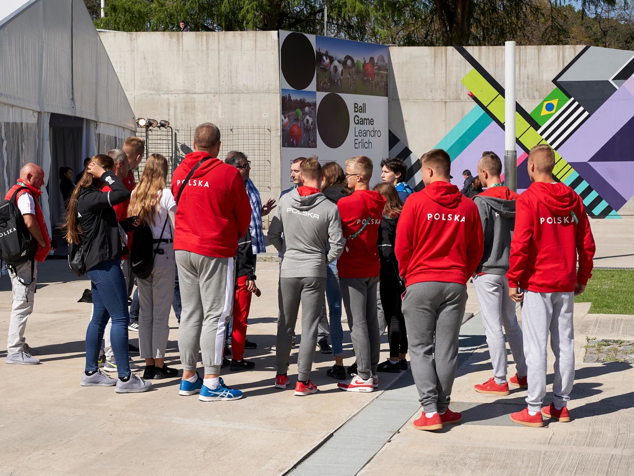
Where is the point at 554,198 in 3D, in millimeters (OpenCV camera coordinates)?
(1455, -241, 4344)

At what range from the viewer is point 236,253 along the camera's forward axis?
563 cm

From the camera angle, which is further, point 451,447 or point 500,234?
point 500,234

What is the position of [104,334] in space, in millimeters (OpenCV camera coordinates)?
(-1765, 800, 5902)

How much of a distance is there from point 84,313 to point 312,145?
12182 mm

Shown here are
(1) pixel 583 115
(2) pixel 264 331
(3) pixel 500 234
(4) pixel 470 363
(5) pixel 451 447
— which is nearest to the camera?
(5) pixel 451 447

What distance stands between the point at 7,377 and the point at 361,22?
20.7m

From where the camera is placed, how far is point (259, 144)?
1964 centimetres

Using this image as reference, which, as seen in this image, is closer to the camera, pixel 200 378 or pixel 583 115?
pixel 200 378

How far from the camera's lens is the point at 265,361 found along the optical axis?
6.25m

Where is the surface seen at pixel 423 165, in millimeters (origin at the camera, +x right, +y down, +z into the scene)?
(669, -456, 4465)

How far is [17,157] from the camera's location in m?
11.6

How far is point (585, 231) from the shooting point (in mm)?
4461

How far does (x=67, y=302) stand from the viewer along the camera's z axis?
9.12m

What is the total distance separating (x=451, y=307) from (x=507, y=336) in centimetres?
109

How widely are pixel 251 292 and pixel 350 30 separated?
20478 mm

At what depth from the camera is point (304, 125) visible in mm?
19641

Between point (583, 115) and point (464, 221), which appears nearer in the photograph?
point (464, 221)

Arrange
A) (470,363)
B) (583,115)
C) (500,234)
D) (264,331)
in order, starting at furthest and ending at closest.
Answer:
(583,115) → (264,331) → (470,363) → (500,234)

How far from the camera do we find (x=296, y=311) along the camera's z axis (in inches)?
204

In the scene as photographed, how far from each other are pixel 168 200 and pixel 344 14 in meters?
19.7

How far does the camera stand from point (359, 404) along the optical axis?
16.2 ft

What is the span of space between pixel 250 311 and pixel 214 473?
196 inches
